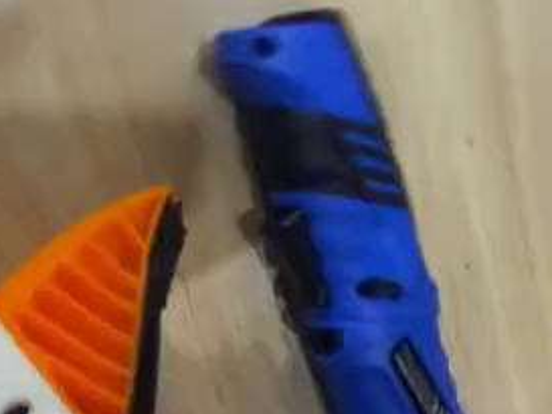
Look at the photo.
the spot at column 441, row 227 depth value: 309 mm
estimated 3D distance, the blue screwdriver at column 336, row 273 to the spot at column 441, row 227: 88 mm
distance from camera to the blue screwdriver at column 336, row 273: 239 mm
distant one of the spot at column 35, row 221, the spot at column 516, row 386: The spot at column 516, row 386
